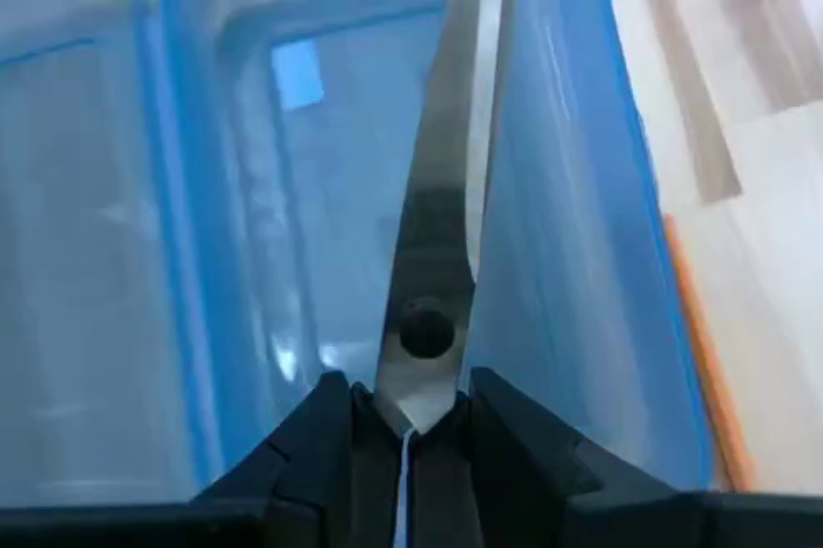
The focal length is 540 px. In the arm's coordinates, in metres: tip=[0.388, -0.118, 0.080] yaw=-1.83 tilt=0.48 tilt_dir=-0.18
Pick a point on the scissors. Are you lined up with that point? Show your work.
Scissors: at (433, 250)
Going straight down, the gripper lands at: (401, 399)
Error right in the image ≈ 0.004 m
Error up in the image ≈ 0.025 m
Image right, in the arm's axes = (cos(yaw), sin(yaw)) = (cos(-1.83), sin(-1.83)) = (-0.256, -0.967)
Image up, in the arm's axes = (-sin(yaw), cos(yaw)) = (0.967, -0.256)
Move = error right × image right + error up × image up = 0.004 × (-0.256, -0.967) + 0.025 × (0.967, -0.256) = (0.023, -0.010) m
Target = tip + move = (0.388, -0.118) + (0.023, -0.010) = (0.411, -0.128) m
Length of the move = √(0.023² + (-0.010)²) = 0.025 m
Lined up (within 0.02 m)? 0.025 ≥ 0.02, so no
